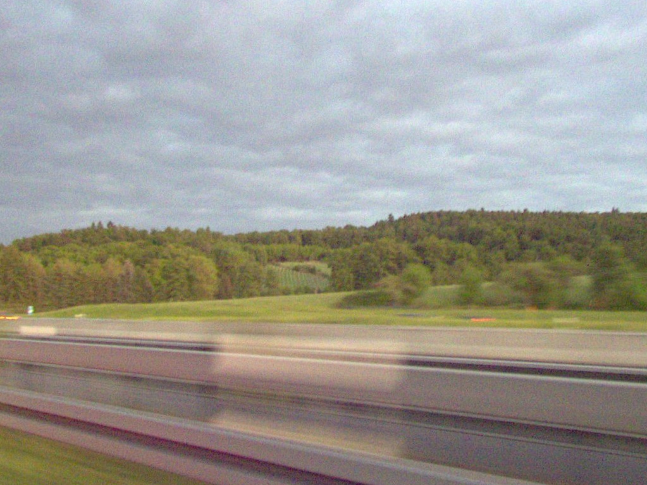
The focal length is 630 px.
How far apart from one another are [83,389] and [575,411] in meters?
9.18

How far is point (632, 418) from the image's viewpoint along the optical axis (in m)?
9.24

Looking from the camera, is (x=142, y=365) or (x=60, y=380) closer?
(x=60, y=380)

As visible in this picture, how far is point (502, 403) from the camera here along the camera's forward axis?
10641 mm

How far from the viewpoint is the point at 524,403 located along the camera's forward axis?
10.6 metres

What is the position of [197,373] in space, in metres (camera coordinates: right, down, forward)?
(-3.15, 3.17, 15.45)

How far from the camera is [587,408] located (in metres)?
9.82

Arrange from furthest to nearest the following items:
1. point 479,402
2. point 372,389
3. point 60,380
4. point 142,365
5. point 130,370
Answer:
point 142,365 → point 130,370 → point 372,389 → point 479,402 → point 60,380

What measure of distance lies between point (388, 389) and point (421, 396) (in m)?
0.94

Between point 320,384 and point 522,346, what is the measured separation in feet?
25.6

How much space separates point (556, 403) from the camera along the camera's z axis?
1036cm

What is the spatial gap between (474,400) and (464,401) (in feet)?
0.63

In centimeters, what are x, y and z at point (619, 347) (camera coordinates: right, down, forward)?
(776, 269, 1681)

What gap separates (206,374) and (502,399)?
7324 millimetres

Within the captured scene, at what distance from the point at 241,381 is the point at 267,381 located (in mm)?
624

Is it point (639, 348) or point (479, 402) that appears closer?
point (479, 402)

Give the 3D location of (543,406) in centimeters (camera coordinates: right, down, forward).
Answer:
(355, 258, 1022)

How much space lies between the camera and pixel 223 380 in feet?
46.3

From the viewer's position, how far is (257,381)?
13.8m

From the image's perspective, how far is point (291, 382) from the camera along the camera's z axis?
44.6 ft

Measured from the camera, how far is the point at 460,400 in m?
10.8

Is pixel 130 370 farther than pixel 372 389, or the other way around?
pixel 130 370

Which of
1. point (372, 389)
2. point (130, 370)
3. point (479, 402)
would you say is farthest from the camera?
point (130, 370)
